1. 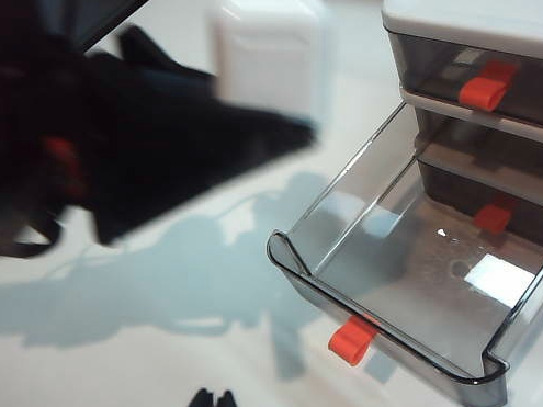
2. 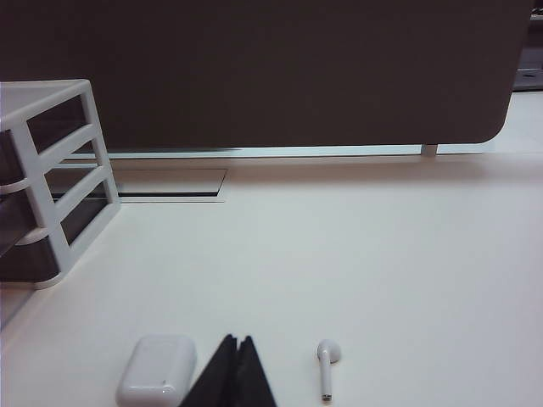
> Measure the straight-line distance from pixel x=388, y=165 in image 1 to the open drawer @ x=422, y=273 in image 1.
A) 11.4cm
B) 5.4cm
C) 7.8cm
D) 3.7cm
C
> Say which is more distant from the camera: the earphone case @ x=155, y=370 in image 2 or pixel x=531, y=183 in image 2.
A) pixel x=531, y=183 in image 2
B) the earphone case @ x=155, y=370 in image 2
A
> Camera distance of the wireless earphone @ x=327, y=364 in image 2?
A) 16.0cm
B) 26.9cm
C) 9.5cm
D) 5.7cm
B
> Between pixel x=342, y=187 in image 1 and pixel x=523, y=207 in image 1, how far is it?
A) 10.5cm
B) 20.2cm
A
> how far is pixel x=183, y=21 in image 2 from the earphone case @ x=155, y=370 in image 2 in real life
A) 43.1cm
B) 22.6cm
A
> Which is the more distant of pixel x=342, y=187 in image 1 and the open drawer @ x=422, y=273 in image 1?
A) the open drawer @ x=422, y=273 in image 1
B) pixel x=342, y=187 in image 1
A
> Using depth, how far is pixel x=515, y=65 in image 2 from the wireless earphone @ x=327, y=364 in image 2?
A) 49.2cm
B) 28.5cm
A
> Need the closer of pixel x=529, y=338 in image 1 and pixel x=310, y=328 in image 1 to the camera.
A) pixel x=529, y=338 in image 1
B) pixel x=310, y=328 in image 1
A
